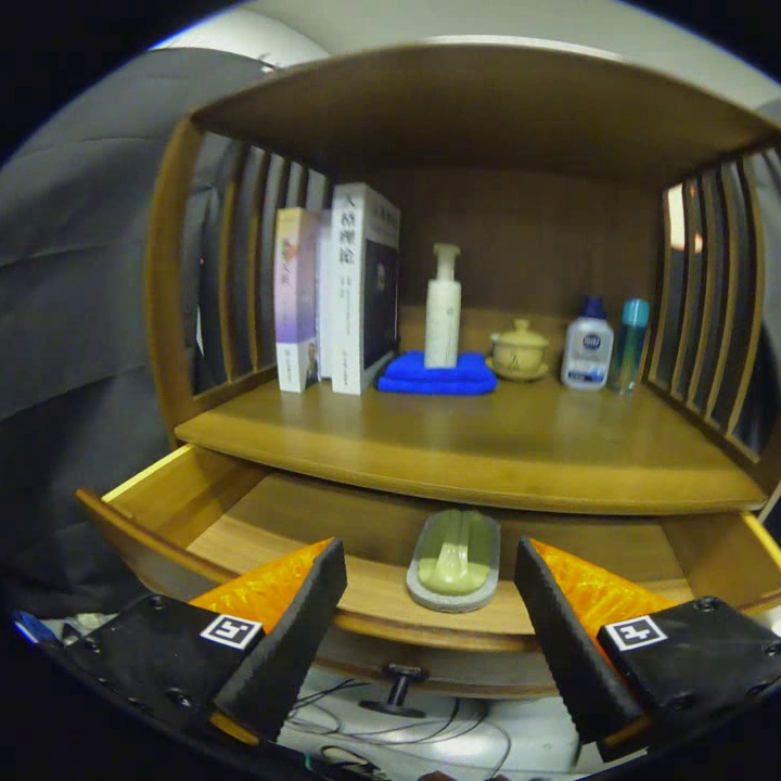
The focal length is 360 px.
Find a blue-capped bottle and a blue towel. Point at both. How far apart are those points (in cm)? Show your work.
Blue-capped bottle: pixel (627, 356), depth ≈ 41.5 cm
Blue towel: pixel (462, 381), depth ≈ 39.9 cm
Offset across the image ≈ 22.4 cm
Depth offset = 41.5 - 39.9 = 1.6 cm
Total distance = sqrt(offset across the image^2 + depth offset^2) = sqrt(22.4^2 + 1.6^2) = 22.5 cm
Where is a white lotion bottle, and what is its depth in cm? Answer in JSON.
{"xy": [444, 289], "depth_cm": 41.7}
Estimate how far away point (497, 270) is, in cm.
48.8
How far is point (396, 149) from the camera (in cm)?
35.8
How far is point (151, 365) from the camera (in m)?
0.24
